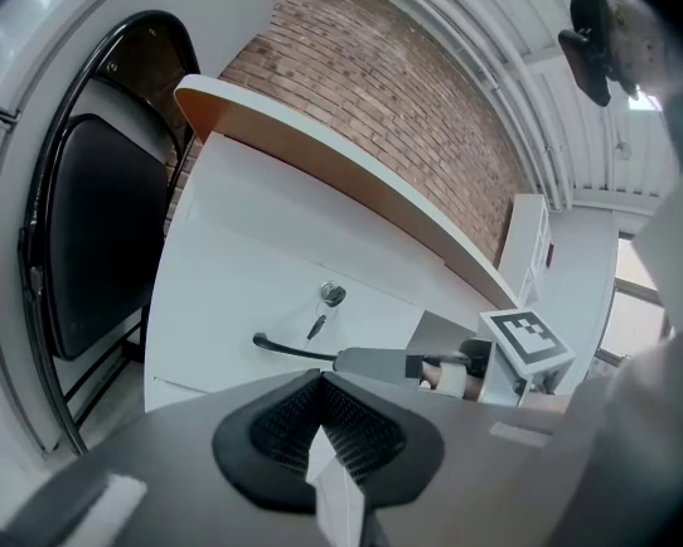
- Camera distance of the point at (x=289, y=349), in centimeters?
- Approx. 18.6cm
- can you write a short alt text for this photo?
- a wide-angle view from a gripper in front of a white drawer with a key in its lock, with a folding chair and a brick wall nearby.
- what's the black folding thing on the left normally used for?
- sitting on
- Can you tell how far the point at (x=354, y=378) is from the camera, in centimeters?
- Approx. 9.6cm
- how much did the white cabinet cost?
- i can't tell what the cabinet cost from a photo.
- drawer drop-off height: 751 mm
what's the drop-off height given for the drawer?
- 751 mm
